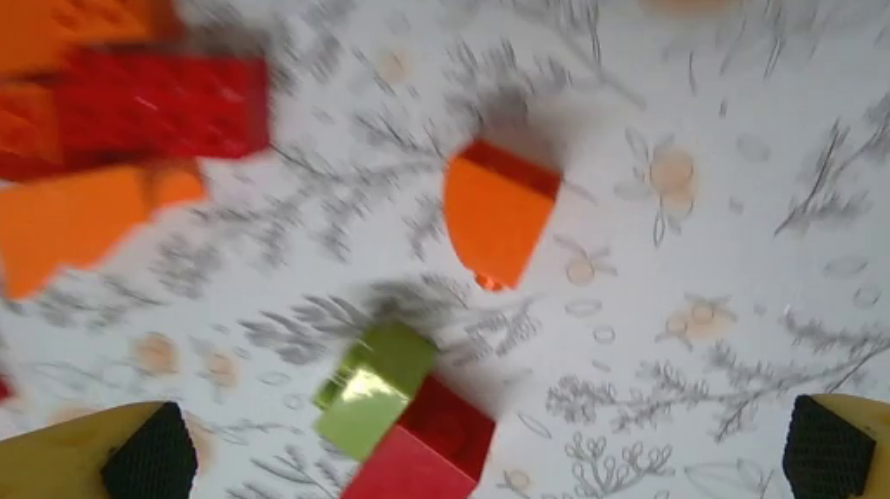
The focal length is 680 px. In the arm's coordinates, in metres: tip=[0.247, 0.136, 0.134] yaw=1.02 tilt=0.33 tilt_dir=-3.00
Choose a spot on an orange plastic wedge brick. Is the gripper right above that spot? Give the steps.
Orange plastic wedge brick: pixel (500, 216)
Spot straight below the gripper: (568, 212)
Gap right in the picture ~ -0.015 m
Gap up in the picture ~ 0.006 m
Picture right, in the arm's axes = (cos(yaw), sin(yaw)) = (cos(1.02), sin(1.02)) = (0.523, 0.852)
Picture up, in the arm's axes = (-sin(yaw), cos(yaw)) = (-0.852, 0.523)
Move = gap right * picture right + gap up * picture up = -0.015 * (0.523, 0.852) + 0.006 * (-0.852, 0.523) = (-0.013, -0.010) m
Goal = tip + move = (0.247, 0.136) + (-0.013, -0.010) = (0.234, 0.126) m
Distance to move = sqrt((-0.013)**2 + (-0.010)**2) = 0.016 m
Lined up (within 0.02 m)? 0.016 < 0.02, so yes
